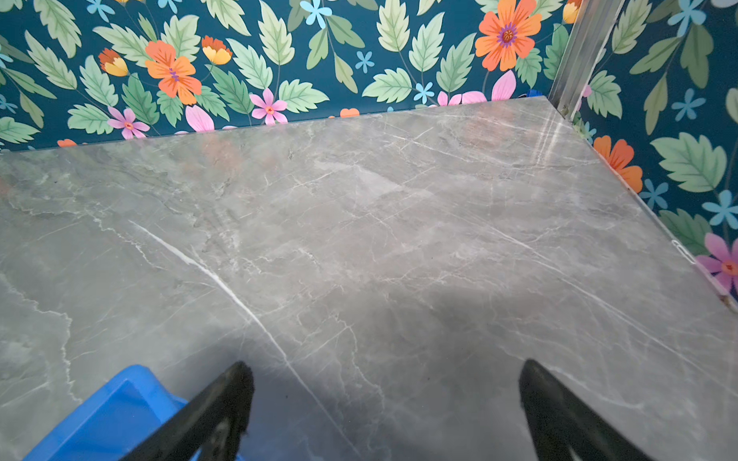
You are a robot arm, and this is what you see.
Question: Can you tell how far the spot at pixel (667, 83) is from the camera?
A. 5.4 in
B. 9.5 in
C. 3.1 in
Answer: B

Question: What depth does the camera see the spot at pixel (635, 179) at?
A. 5.6 in
B. 2.8 in
C. 11.2 in
Answer: C

Question: If you measured straight from the spot at pixel (248, 104) to the spot at pixel (83, 316) with a ruler, what would you get?
A. 12.4 in
B. 20.0 in
C. 32.5 in
D. 7.6 in
Answer: A

